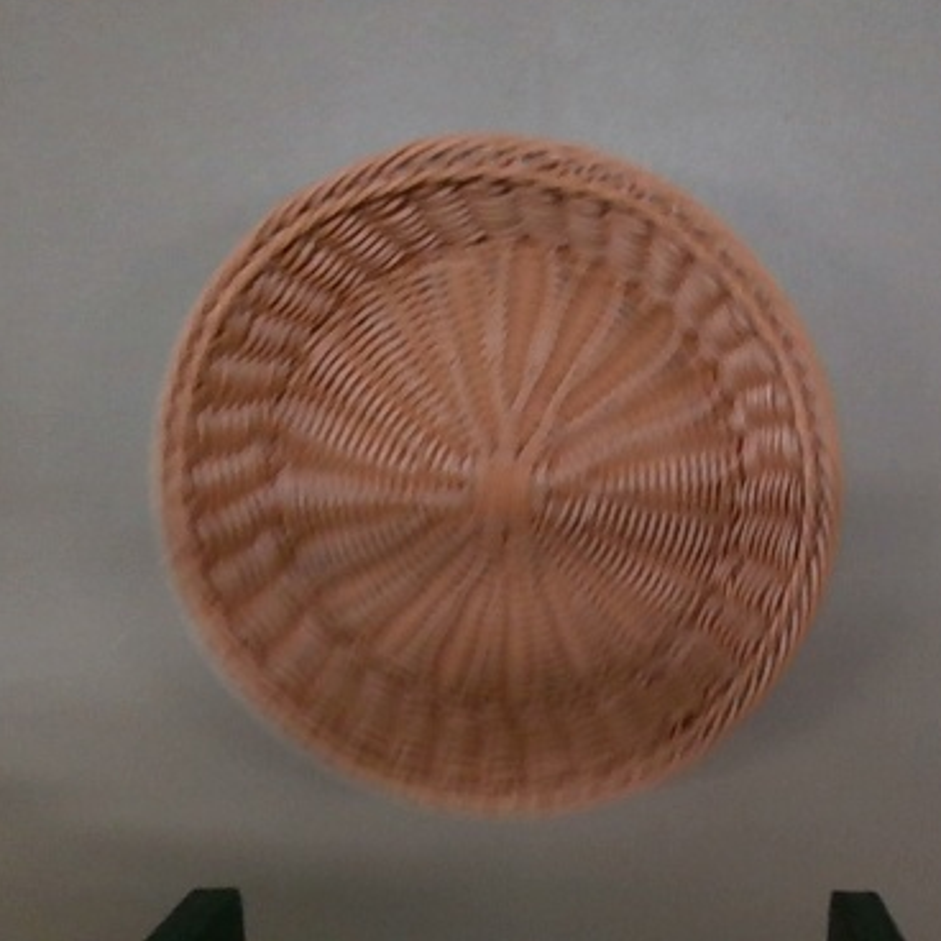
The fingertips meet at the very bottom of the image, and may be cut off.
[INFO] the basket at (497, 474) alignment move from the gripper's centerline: Left 4.2 centimeters, then up 5.5 centimeters
